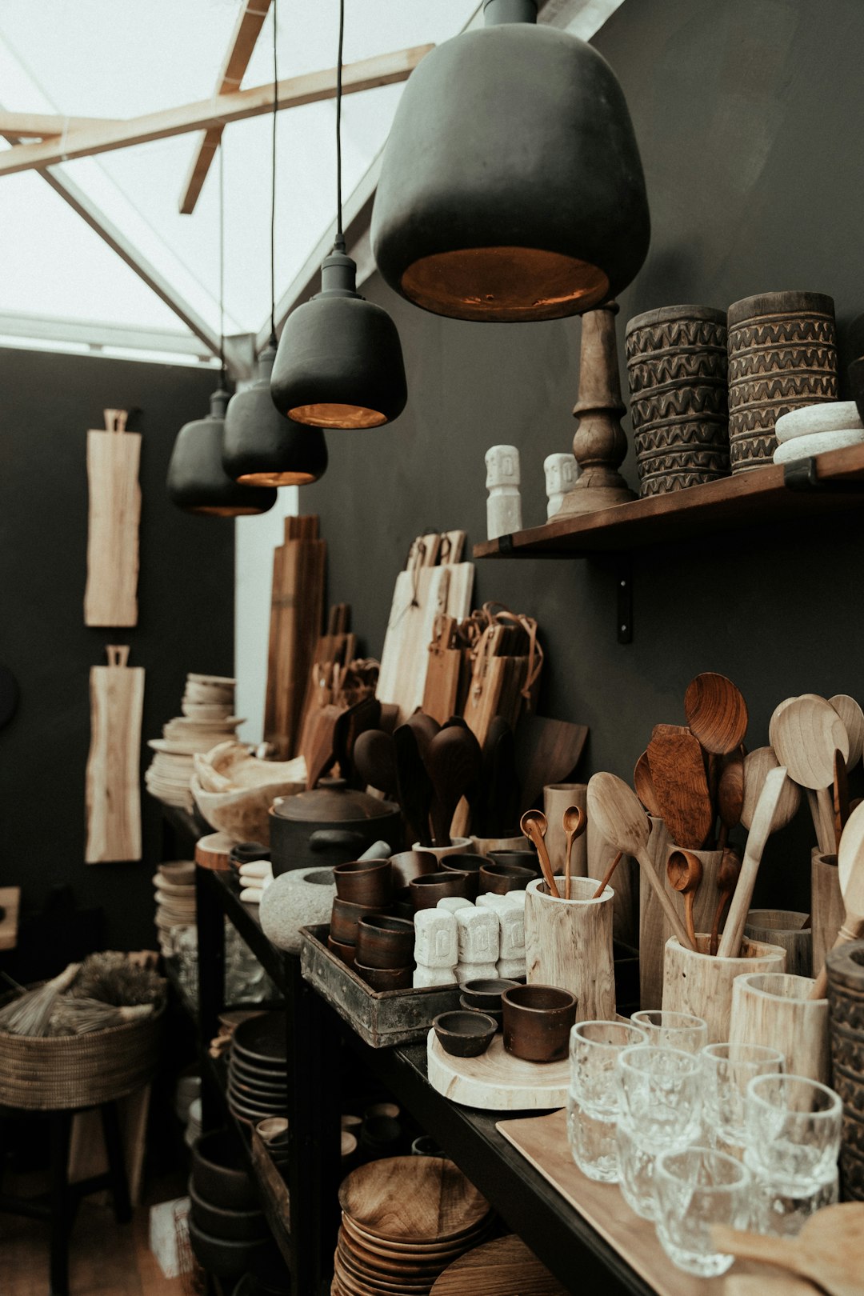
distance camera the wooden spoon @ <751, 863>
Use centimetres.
147.3 cm

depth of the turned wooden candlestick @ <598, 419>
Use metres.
1.995 m

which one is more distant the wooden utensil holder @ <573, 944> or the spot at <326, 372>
The spot at <326, 372>

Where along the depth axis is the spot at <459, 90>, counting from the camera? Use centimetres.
130.2 cm

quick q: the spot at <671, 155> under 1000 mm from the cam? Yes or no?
No

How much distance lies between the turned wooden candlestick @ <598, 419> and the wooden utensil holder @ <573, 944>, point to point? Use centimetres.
79.5 cm

